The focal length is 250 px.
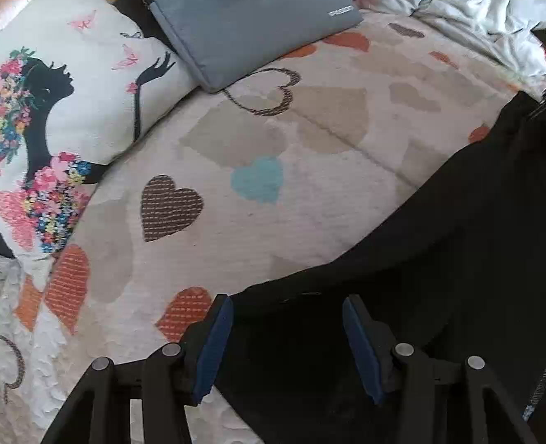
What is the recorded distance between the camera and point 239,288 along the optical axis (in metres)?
0.201

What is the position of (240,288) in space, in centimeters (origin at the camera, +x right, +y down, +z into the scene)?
(-2.7, 5.4, 20.1)

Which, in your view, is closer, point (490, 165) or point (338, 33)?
point (490, 165)

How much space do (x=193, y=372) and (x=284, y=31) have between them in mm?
449

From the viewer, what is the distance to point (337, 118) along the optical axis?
25.9 cm

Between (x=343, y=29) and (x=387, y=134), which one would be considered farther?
(x=343, y=29)

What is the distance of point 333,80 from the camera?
0.969 feet

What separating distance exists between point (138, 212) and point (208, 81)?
204mm

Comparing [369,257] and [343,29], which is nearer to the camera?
[369,257]

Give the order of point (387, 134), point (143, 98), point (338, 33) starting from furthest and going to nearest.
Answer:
point (338, 33) > point (143, 98) > point (387, 134)

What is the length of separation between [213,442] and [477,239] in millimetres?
264

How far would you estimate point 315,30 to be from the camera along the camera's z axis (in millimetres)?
355

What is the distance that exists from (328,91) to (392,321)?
26.9 centimetres

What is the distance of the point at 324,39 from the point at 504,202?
1.295 feet

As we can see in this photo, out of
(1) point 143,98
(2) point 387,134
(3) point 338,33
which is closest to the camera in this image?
(2) point 387,134

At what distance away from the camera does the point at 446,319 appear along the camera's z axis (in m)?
0.136

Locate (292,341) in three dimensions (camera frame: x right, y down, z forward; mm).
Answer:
(13, 82, 160)

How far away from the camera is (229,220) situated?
9.17 inches

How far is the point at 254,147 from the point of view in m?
0.268

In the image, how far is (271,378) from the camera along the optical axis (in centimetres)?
15.3

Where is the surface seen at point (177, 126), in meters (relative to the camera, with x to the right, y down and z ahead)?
(-0.128, -0.127, 0.305)

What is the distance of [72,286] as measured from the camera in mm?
217

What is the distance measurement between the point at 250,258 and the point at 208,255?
0.128ft
